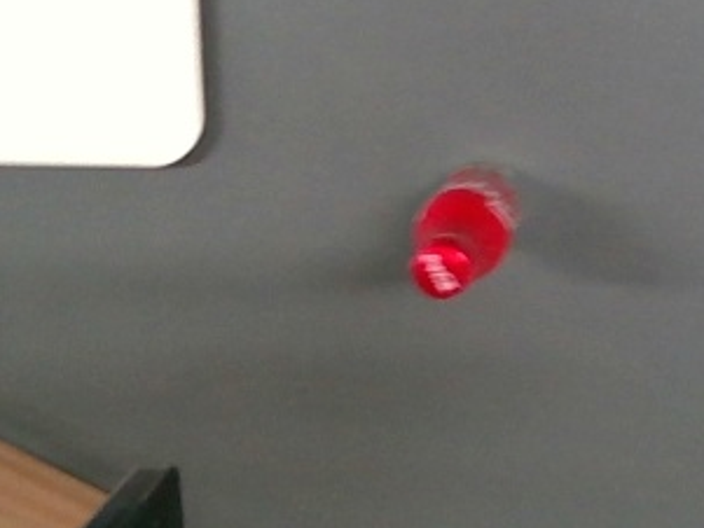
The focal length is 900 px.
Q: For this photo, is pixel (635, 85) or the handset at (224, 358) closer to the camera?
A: can't see any handset
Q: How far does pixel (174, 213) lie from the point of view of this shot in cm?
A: ~65.4 centimeters
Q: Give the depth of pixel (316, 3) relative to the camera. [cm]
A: ~59.2 centimeters
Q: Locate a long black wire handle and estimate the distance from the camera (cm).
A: no long black wire handle visible
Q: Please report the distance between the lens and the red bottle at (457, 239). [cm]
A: ~43.9 centimeters
